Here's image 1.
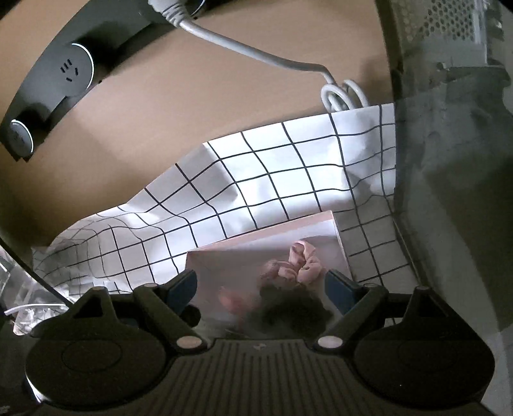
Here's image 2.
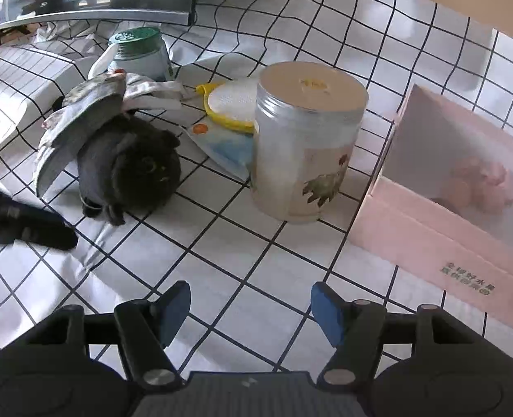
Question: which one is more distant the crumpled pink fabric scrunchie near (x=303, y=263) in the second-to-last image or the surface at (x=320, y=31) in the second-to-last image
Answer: the crumpled pink fabric scrunchie near (x=303, y=263) in the second-to-last image

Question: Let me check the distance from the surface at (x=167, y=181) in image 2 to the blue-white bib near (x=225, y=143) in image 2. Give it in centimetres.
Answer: 7.9 cm

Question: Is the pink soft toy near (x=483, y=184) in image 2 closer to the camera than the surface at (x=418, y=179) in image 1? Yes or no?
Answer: no

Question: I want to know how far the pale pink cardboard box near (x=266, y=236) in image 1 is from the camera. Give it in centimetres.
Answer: 28.7 cm

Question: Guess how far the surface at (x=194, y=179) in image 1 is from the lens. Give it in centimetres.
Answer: 28.0 cm

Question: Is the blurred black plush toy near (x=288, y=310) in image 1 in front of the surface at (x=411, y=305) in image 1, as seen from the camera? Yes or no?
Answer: no

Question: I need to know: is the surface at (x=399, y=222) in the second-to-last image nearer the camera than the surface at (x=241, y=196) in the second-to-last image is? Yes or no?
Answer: yes

